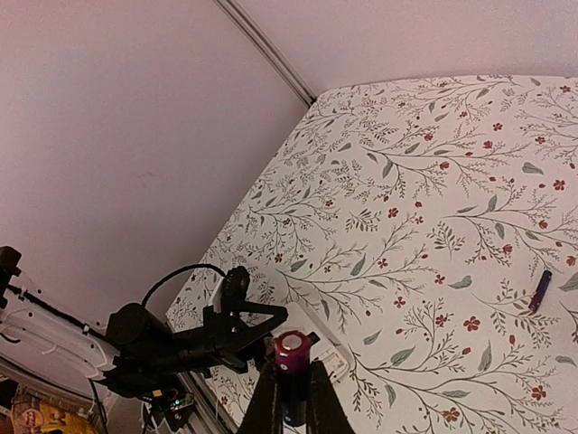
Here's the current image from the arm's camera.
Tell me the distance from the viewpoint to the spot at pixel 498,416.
20 cm
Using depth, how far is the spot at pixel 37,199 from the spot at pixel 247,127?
53 cm
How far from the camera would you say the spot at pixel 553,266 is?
24 cm
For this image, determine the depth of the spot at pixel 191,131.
68 cm
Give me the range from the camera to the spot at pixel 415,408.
25 cm
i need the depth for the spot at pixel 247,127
77 cm
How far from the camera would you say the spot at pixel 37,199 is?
48 cm
